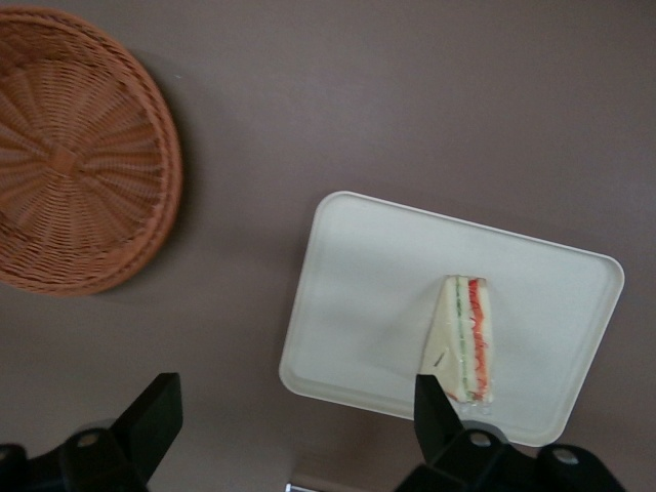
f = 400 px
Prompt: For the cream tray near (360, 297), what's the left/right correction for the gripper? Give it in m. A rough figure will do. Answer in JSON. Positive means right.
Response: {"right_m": 0.05}

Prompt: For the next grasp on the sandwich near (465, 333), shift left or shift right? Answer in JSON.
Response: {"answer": "right"}

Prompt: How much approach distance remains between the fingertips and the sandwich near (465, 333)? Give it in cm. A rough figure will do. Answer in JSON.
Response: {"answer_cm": 26}

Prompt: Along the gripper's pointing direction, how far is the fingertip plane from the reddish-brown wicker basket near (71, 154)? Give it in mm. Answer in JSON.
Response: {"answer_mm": 306}

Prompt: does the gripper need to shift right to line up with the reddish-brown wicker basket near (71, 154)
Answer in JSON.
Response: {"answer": false}

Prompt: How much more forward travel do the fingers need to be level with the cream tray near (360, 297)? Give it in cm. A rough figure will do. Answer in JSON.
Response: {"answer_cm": 32}

